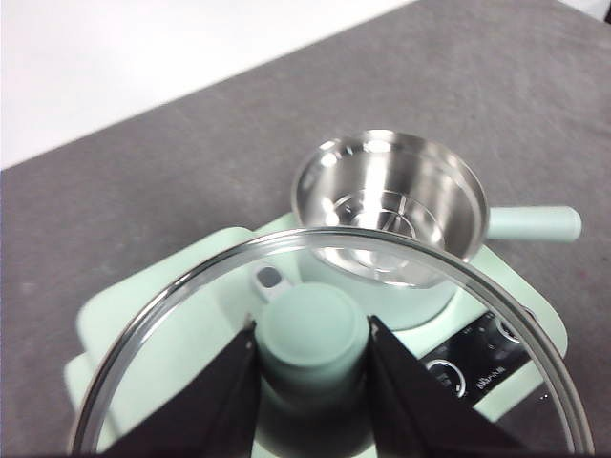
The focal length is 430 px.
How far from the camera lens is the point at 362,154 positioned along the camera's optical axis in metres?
0.38

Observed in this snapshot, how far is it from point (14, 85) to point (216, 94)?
25.0cm

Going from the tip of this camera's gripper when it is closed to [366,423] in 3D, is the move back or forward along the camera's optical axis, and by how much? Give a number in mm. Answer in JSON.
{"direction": "back", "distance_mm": 22}

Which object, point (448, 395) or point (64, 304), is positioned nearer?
point (448, 395)

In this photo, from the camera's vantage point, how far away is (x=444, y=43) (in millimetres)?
721

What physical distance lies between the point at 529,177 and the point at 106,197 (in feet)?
1.73

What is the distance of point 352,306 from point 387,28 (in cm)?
74.4

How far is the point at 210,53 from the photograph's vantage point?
2.059ft

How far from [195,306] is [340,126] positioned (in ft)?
1.16

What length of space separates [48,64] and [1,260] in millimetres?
233

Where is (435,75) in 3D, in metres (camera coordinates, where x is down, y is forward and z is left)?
(-0.237, 0.671, -0.190)

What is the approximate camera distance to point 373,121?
612 millimetres

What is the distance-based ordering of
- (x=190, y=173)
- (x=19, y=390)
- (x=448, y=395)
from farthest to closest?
(x=190, y=173)
(x=19, y=390)
(x=448, y=395)

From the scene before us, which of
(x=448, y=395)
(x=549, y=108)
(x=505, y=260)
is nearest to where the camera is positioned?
(x=448, y=395)

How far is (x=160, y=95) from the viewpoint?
62.8 centimetres

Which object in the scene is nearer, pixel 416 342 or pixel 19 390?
pixel 416 342

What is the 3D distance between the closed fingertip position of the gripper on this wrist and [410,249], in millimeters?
63

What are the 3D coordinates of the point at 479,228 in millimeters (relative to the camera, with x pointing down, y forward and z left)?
(-1, 331, -127)

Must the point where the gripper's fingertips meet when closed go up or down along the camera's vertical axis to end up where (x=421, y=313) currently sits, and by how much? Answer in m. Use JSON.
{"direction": "down", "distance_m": 0.042}

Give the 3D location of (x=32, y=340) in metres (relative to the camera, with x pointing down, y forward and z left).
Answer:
(0.109, 0.429, 0.275)

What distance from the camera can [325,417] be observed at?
0.11 m

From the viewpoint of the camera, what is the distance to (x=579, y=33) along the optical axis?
0.74 m

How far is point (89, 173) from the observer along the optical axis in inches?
22.01

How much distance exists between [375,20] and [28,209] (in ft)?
2.02

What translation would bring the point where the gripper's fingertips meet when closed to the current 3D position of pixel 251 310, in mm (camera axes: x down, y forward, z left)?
(38, 212, 49)

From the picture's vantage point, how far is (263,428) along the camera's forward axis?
112 mm

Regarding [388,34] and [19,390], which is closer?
[19,390]
